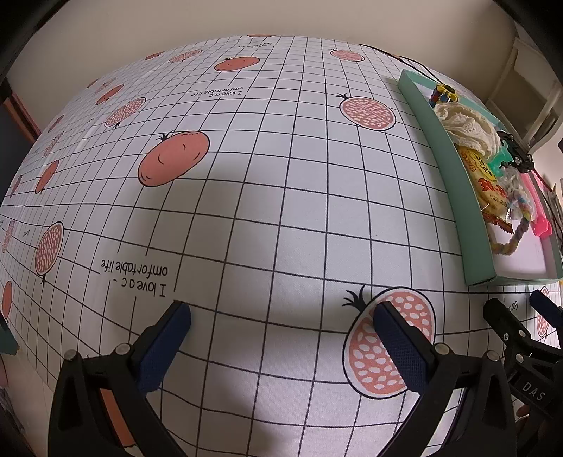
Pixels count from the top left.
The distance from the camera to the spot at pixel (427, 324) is 10.7 centimeters.
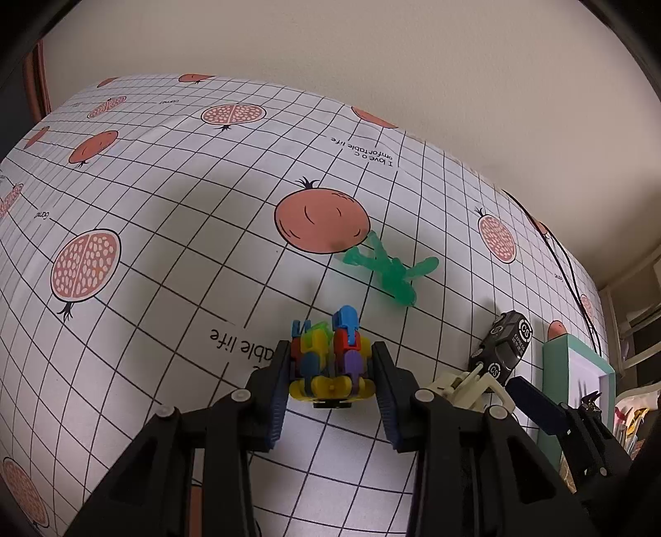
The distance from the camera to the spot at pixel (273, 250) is 15.6 centimeters.
